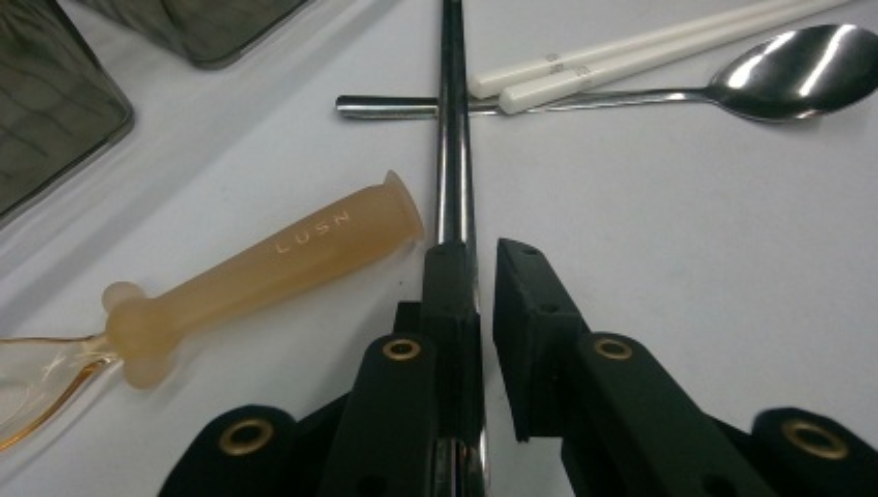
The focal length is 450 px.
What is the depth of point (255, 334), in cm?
11.9
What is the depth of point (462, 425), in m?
0.086
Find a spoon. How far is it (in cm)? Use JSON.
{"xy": [800, 77], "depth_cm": 15.0}
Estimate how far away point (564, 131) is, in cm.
15.6
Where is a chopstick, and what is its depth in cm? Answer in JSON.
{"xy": [634, 56], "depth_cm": 17.0}
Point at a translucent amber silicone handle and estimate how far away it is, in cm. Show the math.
Position in the image: (353, 232)
Endpoints: (112, 345), (408, 197)
Span in the image = sqrt((408 - 112)^2 + (345 - 197)^2) = 331 px
Real span: about 8.1 cm
Depth = focal length * real span / span in the image = 450 * 8.1 / 331 = 11.0 cm
